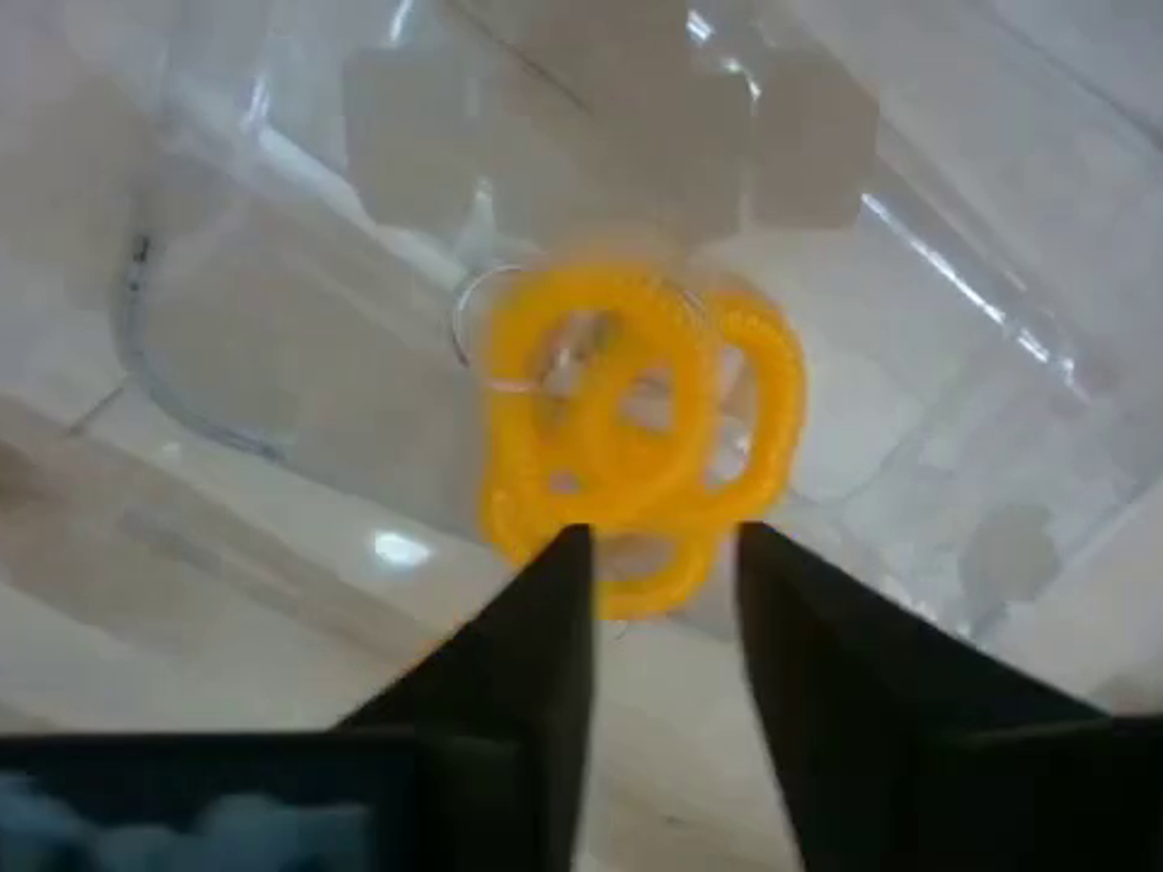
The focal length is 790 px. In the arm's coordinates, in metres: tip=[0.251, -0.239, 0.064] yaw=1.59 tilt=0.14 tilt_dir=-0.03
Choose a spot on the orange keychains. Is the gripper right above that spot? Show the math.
Orange keychains: at (633, 432)
Spot straight below the gripper: (657, 380)
Gap right in the picture ~ -0.005 m
Gap up in the picture ~ -0.013 m
Picture right, in the arm's axes = (cos(yaw), sin(yaw)) = (cos(1.59), sin(1.59)) = (-0.019, 1.000)
Picture up, in the arm's axes = (-sin(yaw), cos(yaw)) = (-1.000, -0.019)
Move = gap right * picture right + gap up * picture up = -0.005 * (-0.019, 1.000) + (-0.013) * (-1.000, -0.019) = (0.013, -0.005) m
Goal = tip + move = (0.251, -0.239) + (0.013, -0.005) = (0.264, -0.244) m
Distance to move = sqrt(0.013**2 + (-0.005)**2) = 0.014 m
Lined up (within 0.02 m)? 0.014 < 0.02, so yes
